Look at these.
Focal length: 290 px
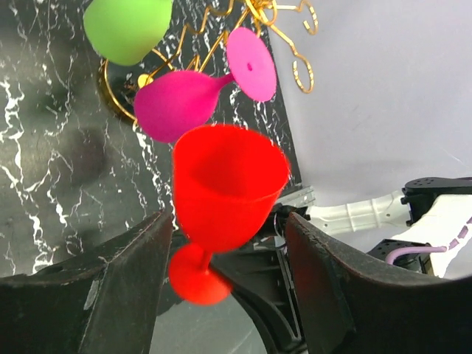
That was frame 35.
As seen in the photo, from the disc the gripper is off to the right.
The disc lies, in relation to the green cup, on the right side of it in the image.
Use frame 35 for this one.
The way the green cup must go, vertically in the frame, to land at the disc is down.
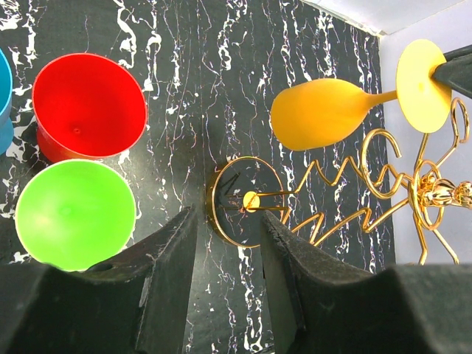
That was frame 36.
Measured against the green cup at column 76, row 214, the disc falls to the right in the image.
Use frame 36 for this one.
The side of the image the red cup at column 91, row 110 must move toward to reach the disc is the right.
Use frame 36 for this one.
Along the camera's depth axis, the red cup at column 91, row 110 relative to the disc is closer.
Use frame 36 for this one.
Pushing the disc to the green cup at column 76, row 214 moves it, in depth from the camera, closer
